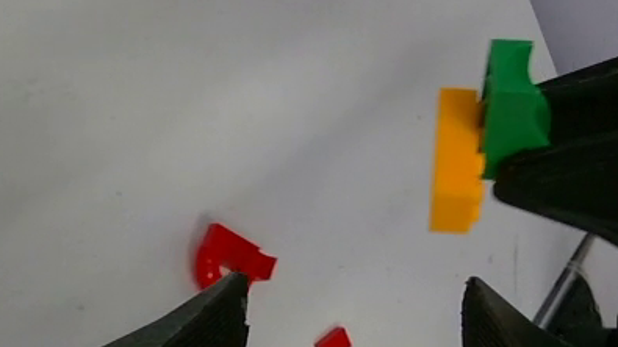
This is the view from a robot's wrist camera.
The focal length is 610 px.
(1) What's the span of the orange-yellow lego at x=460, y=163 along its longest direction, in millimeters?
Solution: That's around 34 millimeters.
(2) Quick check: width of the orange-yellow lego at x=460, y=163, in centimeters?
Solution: Around 1.1 centimeters across.
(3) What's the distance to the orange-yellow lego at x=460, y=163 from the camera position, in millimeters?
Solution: The orange-yellow lego at x=460, y=163 sits about 136 millimeters away.
